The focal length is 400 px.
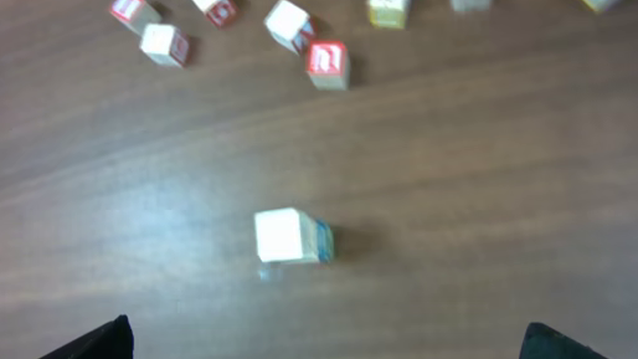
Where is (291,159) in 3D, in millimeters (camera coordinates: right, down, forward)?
(-26, -18, 377)

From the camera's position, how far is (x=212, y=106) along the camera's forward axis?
40.9cm

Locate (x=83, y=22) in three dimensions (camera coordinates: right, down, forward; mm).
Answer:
(-270, -179, 471)

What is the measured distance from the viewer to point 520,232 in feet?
1.05

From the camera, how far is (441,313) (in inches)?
12.60

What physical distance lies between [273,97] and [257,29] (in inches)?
3.07

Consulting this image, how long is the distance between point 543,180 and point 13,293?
52.4 centimetres

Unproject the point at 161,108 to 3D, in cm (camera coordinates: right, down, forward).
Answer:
(-16.2, -7.3, 42.2)

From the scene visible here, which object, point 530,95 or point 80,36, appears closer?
point 530,95

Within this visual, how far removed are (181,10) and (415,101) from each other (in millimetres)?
272

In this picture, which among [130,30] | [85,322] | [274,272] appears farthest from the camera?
[130,30]

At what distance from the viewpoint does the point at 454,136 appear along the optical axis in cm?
34.7

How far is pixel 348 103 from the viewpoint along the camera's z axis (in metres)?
0.38

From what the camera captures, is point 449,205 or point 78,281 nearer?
point 449,205

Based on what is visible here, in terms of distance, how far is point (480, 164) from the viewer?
13.28 inches

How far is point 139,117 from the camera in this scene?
426 millimetres

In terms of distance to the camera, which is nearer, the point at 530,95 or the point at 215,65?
the point at 530,95

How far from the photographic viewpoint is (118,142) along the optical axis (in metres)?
0.43

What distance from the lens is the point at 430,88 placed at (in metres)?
0.36

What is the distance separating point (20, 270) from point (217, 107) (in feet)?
0.89

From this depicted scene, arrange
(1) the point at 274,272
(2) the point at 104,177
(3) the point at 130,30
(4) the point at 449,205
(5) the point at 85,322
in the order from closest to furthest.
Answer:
1. (4) the point at 449,205
2. (1) the point at 274,272
3. (5) the point at 85,322
4. (2) the point at 104,177
5. (3) the point at 130,30

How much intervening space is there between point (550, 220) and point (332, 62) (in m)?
0.22

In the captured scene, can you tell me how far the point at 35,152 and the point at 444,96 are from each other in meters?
0.44
